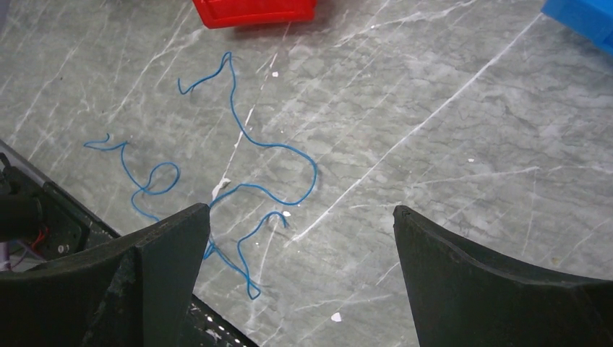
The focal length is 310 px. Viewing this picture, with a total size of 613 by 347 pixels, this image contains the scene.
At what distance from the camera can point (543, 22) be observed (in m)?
0.241

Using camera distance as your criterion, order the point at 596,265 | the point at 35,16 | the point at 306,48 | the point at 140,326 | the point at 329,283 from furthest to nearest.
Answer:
the point at 35,16 → the point at 306,48 → the point at 329,283 → the point at 596,265 → the point at 140,326

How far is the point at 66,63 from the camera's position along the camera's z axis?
0.445 m

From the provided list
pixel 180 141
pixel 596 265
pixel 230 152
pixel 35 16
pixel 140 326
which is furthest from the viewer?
pixel 35 16

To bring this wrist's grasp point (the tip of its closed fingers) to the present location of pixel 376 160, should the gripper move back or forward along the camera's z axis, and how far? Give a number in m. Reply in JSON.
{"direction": "forward", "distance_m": 0.133}

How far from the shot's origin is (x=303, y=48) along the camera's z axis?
0.313m

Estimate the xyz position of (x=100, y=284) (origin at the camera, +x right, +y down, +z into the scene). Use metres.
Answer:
(-0.050, 0.026, 0.073)

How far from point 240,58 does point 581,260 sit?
0.351 meters

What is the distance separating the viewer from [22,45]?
1.591 ft

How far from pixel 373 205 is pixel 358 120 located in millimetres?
79

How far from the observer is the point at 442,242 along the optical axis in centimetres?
9.4

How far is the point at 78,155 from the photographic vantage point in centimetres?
42.6

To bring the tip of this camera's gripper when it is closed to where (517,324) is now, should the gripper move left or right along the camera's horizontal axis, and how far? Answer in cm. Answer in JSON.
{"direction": "right", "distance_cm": 4.5}

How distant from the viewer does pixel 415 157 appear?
0.270 metres

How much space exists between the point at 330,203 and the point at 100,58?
1.230ft

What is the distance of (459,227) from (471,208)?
18 millimetres

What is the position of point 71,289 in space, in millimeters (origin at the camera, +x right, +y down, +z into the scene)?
(-50, 24, 64)

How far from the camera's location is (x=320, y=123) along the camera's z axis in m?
0.302

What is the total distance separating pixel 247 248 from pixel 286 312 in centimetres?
7.4

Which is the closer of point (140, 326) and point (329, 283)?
point (140, 326)

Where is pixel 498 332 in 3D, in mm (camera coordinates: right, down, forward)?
(39, 34, 65)

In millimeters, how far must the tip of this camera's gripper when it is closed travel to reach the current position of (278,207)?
168

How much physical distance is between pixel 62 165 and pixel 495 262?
1.766 feet

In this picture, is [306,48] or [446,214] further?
[306,48]

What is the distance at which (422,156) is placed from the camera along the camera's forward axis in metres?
0.268

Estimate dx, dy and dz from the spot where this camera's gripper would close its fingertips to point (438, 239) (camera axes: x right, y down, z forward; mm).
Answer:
(45, 2, -53)
